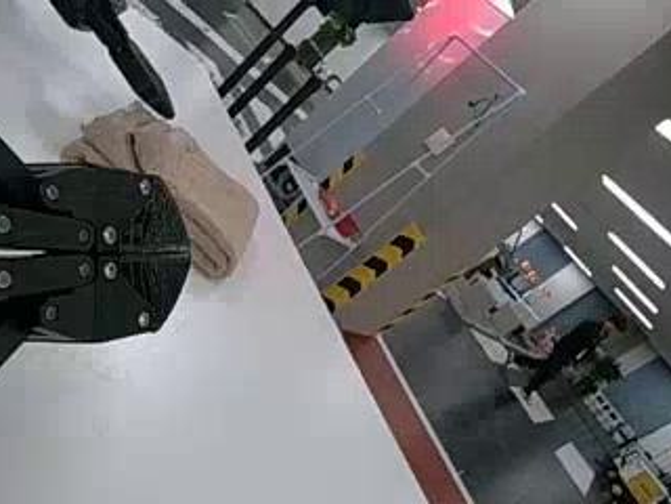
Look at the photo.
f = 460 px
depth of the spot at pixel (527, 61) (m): 2.3
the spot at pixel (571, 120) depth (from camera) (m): 2.2
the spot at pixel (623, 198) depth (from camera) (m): 5.8
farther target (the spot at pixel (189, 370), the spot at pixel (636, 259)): spot at pixel (636, 259)
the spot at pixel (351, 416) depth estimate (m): 0.6
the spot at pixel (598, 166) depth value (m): 2.7
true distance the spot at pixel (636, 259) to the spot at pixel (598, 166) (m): 5.9
